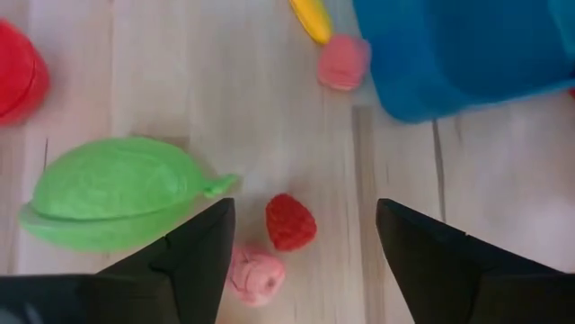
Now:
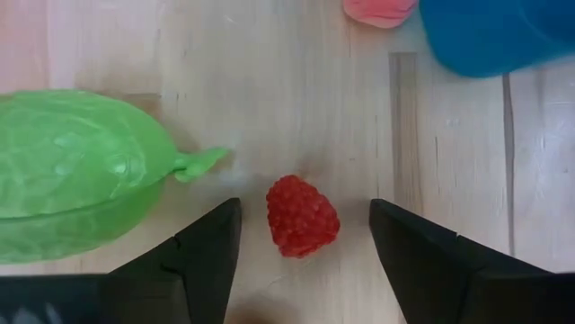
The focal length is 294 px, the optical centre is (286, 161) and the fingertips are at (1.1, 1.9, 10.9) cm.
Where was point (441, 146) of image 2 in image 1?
[391, 172]
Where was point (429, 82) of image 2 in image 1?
[380, 126]
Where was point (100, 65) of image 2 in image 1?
[146, 116]
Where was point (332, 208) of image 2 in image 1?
[312, 216]
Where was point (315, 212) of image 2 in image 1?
[299, 218]
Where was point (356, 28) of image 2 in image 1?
[328, 89]
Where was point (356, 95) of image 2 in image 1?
[328, 136]
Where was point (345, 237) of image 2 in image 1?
[323, 237]
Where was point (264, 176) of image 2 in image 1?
[264, 194]
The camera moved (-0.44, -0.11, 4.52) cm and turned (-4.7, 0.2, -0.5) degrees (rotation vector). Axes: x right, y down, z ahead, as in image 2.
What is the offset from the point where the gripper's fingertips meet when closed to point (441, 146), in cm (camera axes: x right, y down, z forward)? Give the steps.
Same point in image 1: (391, 172)
Lens distortion: small
Corrected for the turn = (391, 172) rotated by (4.7, -0.2, 0.5) degrees = (390, 149)
Shift in x = 390 - 441 = -51 px
Pixels from centre = 390 - 286 = 104 px
Depth = (focal length × move right - pixels from centre × move ahead) / shift = (294 × (-0.44) - 104 × 4.52) / (-51) = (-129.36 - 470.08) / (-51) = -599.44 / (-51) = 11.8 cm
Right of the camera = (x - centre x) × depth / focal length = (441 - 286) × 11.8 / 294 = 6.2 cm
Down from the camera = (y - centre y) × depth / focal length = (146 - 161) × 11.8 / 294 = -0.6 cm
Offset = (right, down, depth) - fingertips = (6.2, -0.6, 11.8) - (1.1, 1.9, 10.9) = (5.1, -2.5, 0.9) cm
If I closed now, would that point be between the fingertips? no
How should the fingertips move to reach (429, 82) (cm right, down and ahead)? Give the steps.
Same point in image 1: (380, 126)
Lens distortion: small
Corrected for the turn = (380, 126) rotated by (4.7, -0.2, 0.5) degrees = (381, 102)
Shift in x = 381 - 429 = -48 px
Pixels from centre = 381 - 286 = 95 px
Depth = (focal length × move right - pixels from centre × move ahead) / shift = (294 × (-0.44) - 95 × 4.52) / (-48) = (-129.36 - 429.4) / (-48) = -558.76 / (-48) = 11.6 cm
Right of the camera = (x - centre x) × depth / focal length = (429 - 286) × 11.6 / 294 = 5.6 cm
Down from the camera = (y - centre y) × depth / focal length = (82 - 161) × 11.6 / 294 = -3.1 cm
Offset = (right, down, depth) - fingertips = (5.6, -3.1, 11.6) - (1.1, 1.9, 10.9) = (4.5, -5.0, 0.7) cm
If I closed now, would that point be between the fingertips? no
